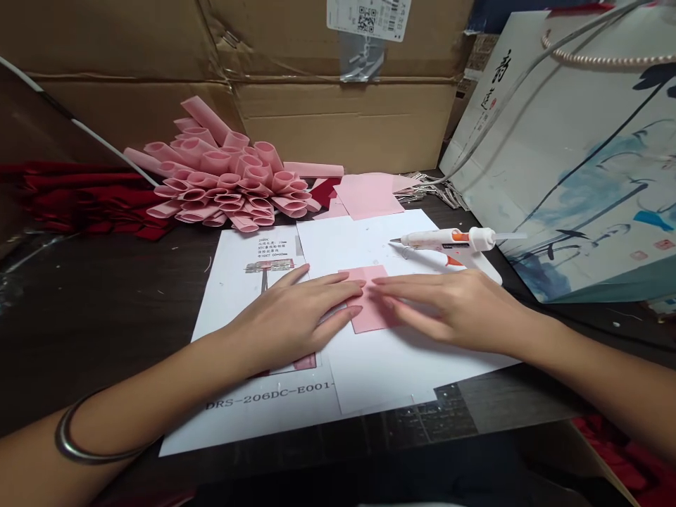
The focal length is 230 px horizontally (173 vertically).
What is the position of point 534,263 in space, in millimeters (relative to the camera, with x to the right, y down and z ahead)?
(232, 15, 247)

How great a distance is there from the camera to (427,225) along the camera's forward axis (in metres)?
0.342

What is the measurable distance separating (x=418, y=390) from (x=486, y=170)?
38.6 cm

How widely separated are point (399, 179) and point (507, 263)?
9.95 inches

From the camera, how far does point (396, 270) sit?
0.924ft

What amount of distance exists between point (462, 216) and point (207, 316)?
39.9cm

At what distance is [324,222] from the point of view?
1.145ft

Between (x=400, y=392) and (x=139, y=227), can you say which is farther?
(x=139, y=227)

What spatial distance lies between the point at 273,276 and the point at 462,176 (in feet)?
1.283

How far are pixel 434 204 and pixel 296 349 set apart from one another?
35.8cm

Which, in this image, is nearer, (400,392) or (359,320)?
(400,392)

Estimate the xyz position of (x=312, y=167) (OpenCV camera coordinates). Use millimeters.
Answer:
(-41, -193, 389)

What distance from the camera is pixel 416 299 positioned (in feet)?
0.586

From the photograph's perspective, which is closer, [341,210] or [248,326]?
[248,326]

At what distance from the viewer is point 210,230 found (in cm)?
34.1

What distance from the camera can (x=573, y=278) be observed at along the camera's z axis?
20.4 cm

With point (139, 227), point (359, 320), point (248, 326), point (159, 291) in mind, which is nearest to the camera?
point (248, 326)

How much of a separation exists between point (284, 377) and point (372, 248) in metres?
0.211

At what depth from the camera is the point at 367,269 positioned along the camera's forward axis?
0.930 feet

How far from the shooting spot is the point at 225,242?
12.91 inches

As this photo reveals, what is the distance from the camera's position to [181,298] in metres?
0.266

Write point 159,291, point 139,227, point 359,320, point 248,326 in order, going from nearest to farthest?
point 248,326 → point 359,320 → point 159,291 → point 139,227

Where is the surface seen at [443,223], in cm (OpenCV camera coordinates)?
(17.0, -6.4, 34.8)
